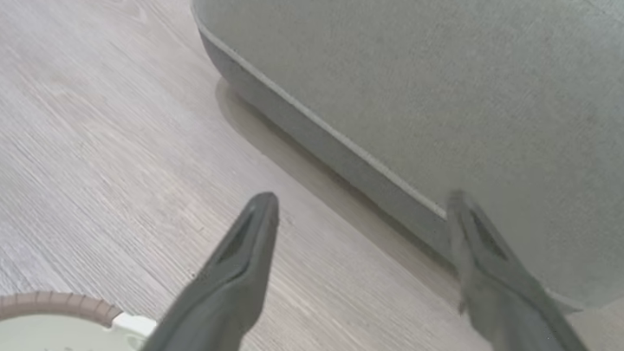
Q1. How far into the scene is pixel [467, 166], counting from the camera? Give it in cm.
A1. 37.2cm.

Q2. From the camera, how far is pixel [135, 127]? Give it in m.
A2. 0.539m.

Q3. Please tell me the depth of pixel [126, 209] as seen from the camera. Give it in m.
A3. 0.468m.

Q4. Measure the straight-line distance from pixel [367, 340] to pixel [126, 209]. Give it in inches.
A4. 11.2in.

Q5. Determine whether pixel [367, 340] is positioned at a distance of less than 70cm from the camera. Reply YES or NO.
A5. YES.

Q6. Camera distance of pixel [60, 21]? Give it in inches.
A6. 24.6in.

